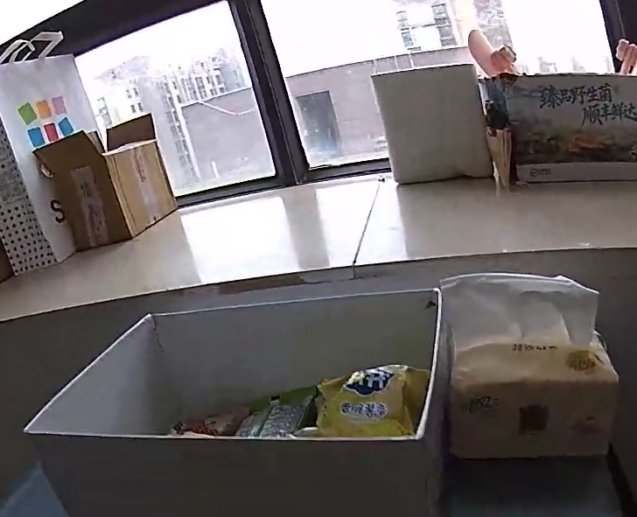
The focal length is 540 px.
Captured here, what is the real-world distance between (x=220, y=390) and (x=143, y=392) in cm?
7.9

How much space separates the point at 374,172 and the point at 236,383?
60.6cm

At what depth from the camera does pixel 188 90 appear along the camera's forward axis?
1.079m

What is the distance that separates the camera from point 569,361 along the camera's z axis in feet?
1.239

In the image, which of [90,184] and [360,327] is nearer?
[360,327]

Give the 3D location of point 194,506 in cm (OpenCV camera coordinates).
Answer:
(-7.8, 16.0, 31.5)

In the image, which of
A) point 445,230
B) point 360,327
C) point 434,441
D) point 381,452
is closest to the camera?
point 381,452

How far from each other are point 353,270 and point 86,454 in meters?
0.298

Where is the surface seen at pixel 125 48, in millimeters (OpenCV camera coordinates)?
(-384, -478, 1061)

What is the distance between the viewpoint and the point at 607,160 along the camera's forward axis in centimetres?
71.0

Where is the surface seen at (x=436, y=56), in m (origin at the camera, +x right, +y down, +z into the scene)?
(0.238, -0.400, 0.985)

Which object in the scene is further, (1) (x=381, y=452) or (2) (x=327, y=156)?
(2) (x=327, y=156)

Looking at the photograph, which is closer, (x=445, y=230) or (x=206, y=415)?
(x=206, y=415)

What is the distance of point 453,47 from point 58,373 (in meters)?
0.895

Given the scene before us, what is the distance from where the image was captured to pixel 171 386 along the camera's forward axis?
0.536 metres

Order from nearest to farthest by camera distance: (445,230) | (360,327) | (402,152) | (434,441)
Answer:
(434,441)
(360,327)
(445,230)
(402,152)

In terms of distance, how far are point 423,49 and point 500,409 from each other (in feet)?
2.616

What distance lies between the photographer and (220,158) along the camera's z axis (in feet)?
3.669

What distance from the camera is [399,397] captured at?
35.0 centimetres

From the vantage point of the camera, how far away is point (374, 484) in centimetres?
27.4

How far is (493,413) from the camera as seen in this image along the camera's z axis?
38.5cm

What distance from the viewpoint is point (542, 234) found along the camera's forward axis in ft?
1.712

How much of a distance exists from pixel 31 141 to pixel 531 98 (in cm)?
82.7
